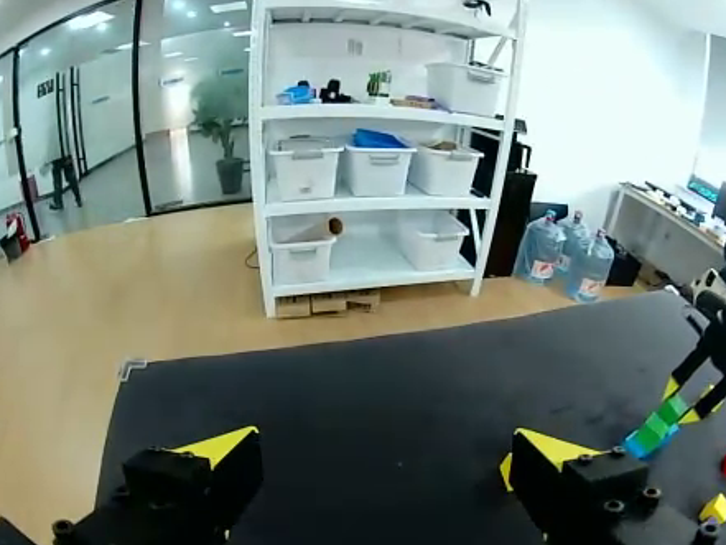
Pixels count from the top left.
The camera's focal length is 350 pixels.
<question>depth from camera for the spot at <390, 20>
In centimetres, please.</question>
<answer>Around 135.7cm.</answer>
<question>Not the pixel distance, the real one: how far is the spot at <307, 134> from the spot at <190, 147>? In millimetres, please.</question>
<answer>Straight line: 1617mm.</answer>
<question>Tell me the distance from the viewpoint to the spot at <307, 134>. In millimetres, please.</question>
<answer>Its depth is about 1668mm.</answer>
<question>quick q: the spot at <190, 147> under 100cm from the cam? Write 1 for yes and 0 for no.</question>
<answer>0</answer>
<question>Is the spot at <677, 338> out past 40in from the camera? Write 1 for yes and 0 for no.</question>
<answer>0</answer>
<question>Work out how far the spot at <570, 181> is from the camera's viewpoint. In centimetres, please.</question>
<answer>Close to 221.3cm.</answer>
